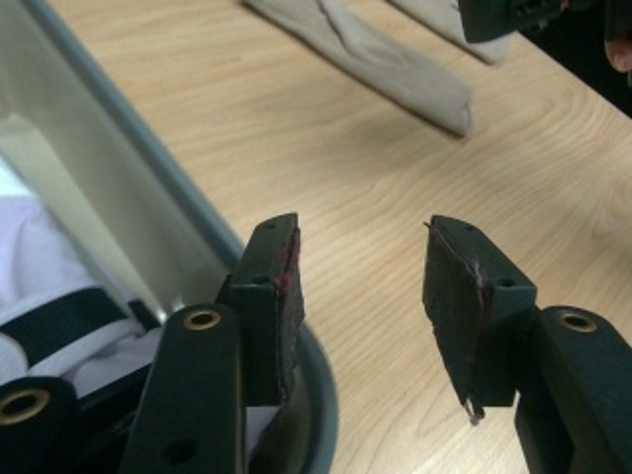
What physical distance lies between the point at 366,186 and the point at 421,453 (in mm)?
169

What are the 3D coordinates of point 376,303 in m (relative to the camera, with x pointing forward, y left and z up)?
(0.245, -0.034, -0.038)

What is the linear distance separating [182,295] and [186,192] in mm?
58

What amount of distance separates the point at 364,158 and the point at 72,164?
0.187m

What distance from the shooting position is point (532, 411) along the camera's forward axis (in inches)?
2.71

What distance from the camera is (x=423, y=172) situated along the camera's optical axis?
12.81 inches

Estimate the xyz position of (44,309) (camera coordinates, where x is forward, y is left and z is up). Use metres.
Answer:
(0.120, 0.075, -0.020)

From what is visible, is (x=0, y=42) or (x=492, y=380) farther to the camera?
(x=0, y=42)

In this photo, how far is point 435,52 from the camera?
0.444 meters

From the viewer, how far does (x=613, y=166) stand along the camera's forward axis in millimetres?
409

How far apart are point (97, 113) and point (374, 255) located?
0.544 ft

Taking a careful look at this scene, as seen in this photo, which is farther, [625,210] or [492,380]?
[625,210]

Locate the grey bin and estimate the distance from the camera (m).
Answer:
[151,198], 0.164 m

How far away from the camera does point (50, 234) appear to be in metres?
0.147

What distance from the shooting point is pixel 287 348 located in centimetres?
8.2

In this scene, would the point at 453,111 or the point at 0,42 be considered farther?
the point at 453,111

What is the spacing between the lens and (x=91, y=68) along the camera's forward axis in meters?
0.167

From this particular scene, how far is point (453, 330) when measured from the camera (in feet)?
0.288
